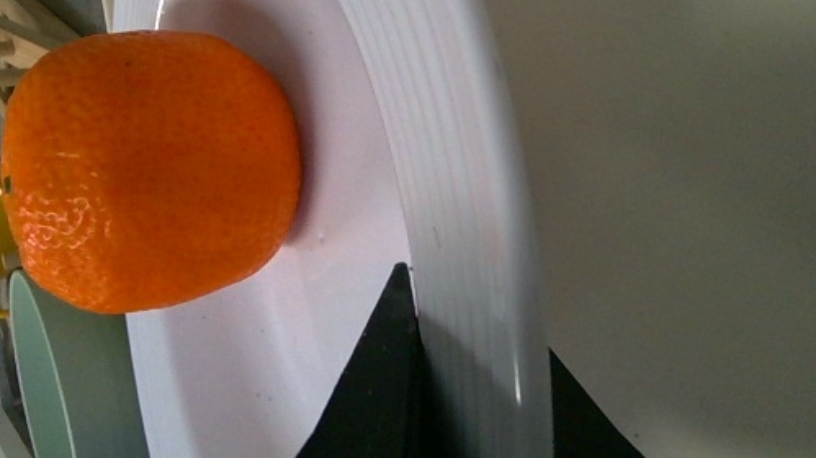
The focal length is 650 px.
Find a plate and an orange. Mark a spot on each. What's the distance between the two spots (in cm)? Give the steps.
Plate: at (350, 10), depth ≈ 8.6 cm
Orange: at (149, 170), depth ≈ 13.3 cm
Offset across the image ≈ 4.9 cm
Depth offset = 13.3 − 8.6 = 4.7 cm
Straight-line distance = √(offset across the image² + depth offset²) = √(4.9² + 4.7²) = 6.8 cm
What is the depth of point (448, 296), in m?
0.071
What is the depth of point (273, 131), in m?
0.150
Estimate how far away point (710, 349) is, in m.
0.097
